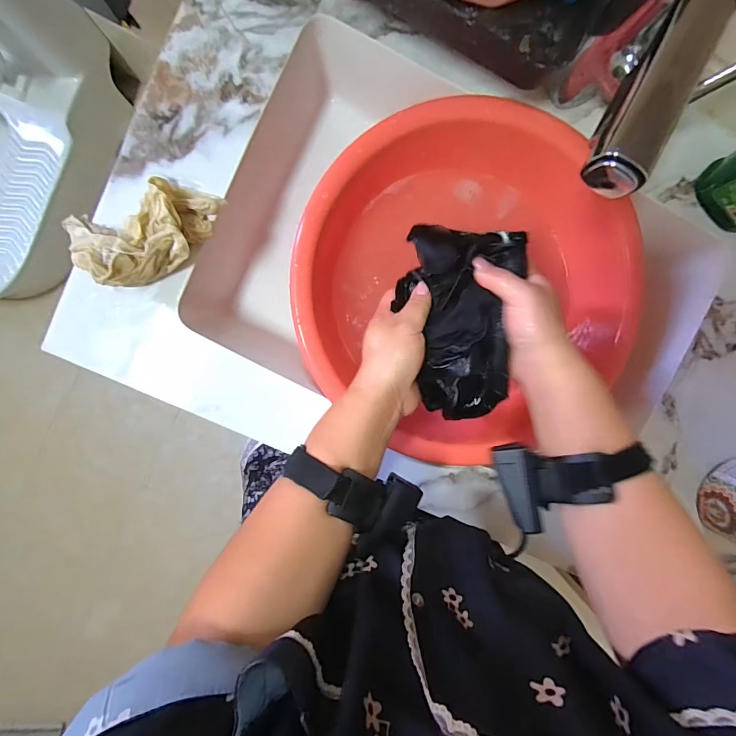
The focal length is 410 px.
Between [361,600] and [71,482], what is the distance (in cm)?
161.2

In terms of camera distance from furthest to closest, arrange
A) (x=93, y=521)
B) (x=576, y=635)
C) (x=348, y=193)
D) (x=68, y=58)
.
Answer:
(x=93, y=521) > (x=68, y=58) > (x=348, y=193) > (x=576, y=635)

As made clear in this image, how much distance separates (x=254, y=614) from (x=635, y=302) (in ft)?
1.490

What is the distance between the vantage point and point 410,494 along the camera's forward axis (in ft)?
1.132

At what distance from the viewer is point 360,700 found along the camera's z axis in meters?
0.201

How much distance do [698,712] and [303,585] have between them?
0.765 feet

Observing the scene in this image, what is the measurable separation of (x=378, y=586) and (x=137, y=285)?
32.1cm

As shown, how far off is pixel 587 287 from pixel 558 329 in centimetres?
17.8

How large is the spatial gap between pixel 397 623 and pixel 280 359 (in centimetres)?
27.2

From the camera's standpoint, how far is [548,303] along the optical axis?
0.327 metres

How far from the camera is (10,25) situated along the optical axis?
702 millimetres

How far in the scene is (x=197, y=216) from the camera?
14.82 inches

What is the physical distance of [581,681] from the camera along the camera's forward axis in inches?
10.27

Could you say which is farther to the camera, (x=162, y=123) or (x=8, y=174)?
(x=8, y=174)

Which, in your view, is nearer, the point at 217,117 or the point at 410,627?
the point at 410,627

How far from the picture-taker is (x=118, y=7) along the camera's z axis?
48.5 cm

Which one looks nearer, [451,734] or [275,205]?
[451,734]

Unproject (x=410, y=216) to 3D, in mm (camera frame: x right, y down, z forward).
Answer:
(49, -174, 470)

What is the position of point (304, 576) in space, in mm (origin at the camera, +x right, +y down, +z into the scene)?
(-44, 144, 283)

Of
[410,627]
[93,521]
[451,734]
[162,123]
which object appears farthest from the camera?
[93,521]

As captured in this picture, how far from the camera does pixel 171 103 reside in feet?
1.194

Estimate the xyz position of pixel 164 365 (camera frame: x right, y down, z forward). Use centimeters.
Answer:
(-20.3, -0.2, 40.8)

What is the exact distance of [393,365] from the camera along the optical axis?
329 mm
